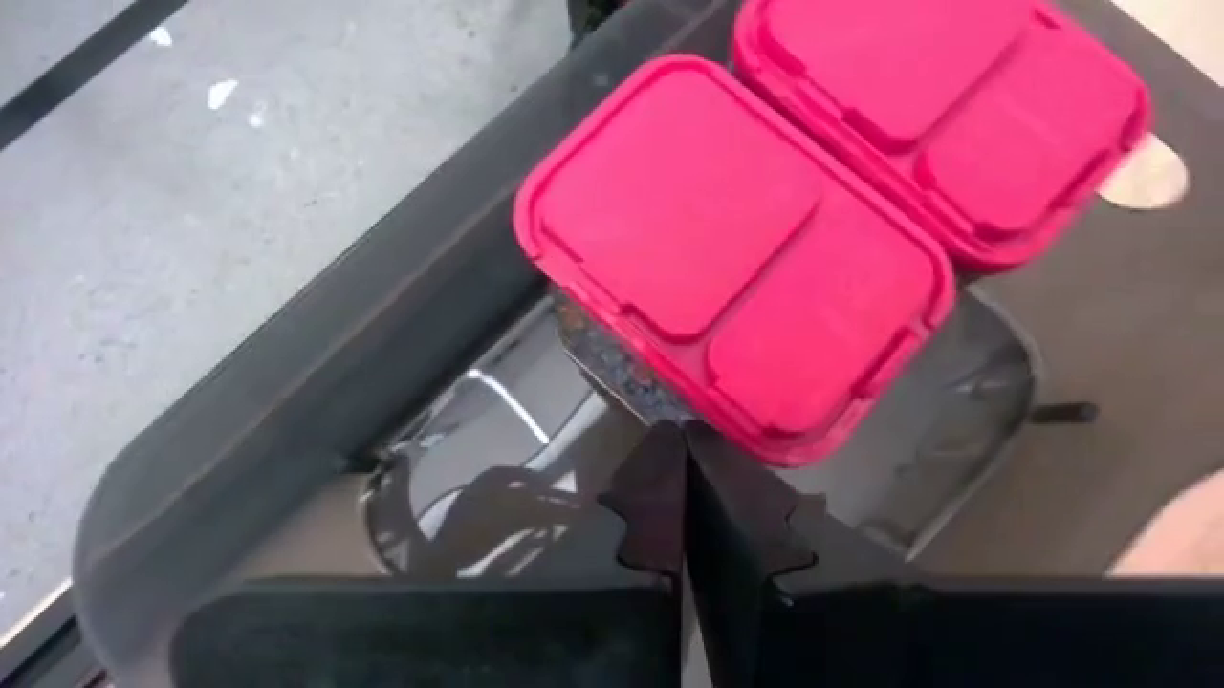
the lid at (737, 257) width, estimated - 1.6 in.
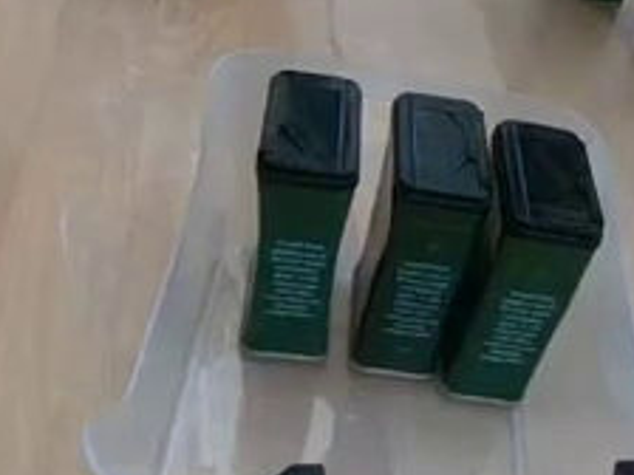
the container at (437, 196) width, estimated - 1.3 in.
